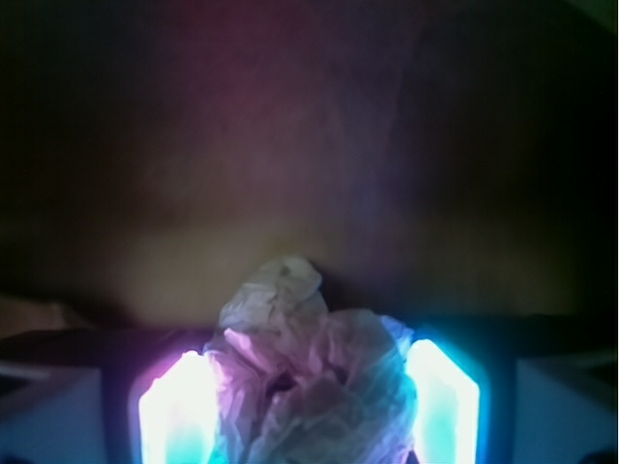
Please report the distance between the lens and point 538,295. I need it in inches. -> Around 3.3 inches.
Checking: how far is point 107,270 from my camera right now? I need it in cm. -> Around 8.6 centimeters.
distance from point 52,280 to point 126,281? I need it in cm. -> Around 2.2 centimeters.
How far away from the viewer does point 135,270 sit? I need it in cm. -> Around 8.6 centimeters.
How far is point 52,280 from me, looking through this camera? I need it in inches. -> Around 3.4 inches.
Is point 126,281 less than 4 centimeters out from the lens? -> No.
